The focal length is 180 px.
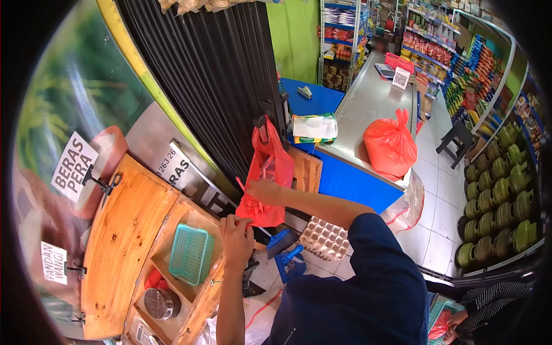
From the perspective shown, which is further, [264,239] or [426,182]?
[426,182]

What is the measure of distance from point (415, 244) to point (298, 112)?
1513 millimetres

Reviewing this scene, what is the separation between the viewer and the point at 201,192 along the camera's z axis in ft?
3.435

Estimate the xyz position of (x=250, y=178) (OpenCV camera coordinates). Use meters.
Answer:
(-0.106, -0.001, 0.583)

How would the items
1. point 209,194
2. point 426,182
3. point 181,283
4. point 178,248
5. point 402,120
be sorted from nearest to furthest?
point 402,120
point 181,283
point 178,248
point 209,194
point 426,182

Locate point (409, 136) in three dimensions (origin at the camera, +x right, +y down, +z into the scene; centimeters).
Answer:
(53.5, -18.0, 58.6)

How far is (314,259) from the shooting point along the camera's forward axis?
132.4 cm

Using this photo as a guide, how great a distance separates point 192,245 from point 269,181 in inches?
29.01

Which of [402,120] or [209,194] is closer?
[402,120]

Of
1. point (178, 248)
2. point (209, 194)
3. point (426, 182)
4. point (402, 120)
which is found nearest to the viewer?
point (402, 120)

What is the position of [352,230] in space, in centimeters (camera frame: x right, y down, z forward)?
(15.9, 11.7, 37.2)

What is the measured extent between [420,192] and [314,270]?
1022mm

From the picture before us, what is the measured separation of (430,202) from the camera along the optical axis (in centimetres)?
130.5

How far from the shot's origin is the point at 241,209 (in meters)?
0.508

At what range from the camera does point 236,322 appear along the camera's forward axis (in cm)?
30.4

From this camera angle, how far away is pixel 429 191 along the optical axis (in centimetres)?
137.5

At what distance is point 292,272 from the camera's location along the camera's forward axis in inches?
51.97

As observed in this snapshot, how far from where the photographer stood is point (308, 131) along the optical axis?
2.378 feet

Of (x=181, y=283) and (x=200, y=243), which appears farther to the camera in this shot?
(x=200, y=243)

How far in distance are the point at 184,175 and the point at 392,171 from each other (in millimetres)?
1012

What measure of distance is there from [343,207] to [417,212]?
2.605 feet

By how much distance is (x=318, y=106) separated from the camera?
88.5 centimetres

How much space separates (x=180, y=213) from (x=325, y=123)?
0.892 m
